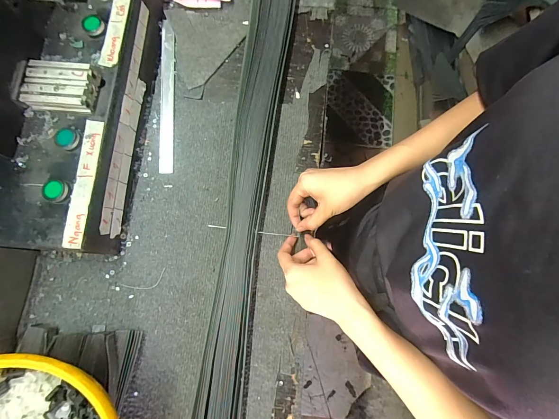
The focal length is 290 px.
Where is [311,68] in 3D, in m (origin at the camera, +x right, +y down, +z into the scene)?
(0.054, -0.238, 0.498)

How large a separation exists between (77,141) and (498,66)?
515 millimetres

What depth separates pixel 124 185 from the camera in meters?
0.441

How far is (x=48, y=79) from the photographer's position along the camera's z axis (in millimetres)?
382

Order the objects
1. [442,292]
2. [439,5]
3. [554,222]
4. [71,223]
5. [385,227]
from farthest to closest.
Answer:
[439,5] > [71,223] > [385,227] > [442,292] > [554,222]

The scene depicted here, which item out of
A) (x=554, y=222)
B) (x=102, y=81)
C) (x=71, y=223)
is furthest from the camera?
(x=102, y=81)

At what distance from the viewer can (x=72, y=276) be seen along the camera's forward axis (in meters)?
0.435

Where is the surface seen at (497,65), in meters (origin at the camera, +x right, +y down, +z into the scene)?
(0.243, -0.161, 0.328)

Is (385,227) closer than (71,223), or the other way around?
(385,227)

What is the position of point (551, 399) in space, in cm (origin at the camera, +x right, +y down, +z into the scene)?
(13.0, 9.1, 14.1)

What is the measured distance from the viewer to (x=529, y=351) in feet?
0.497

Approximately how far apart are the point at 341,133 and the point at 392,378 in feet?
4.560

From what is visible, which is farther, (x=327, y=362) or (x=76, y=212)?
(x=327, y=362)

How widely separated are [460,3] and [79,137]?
1332 mm

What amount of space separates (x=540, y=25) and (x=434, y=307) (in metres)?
0.285

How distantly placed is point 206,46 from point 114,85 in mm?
183

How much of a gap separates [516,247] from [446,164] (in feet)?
0.292

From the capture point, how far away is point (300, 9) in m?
0.522

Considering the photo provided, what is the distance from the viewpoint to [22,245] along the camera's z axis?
0.365 meters

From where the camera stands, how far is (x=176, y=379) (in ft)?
1.340

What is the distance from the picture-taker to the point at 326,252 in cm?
37.7

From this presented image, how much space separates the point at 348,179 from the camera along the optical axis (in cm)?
37.8

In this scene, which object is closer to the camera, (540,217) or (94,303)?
(540,217)
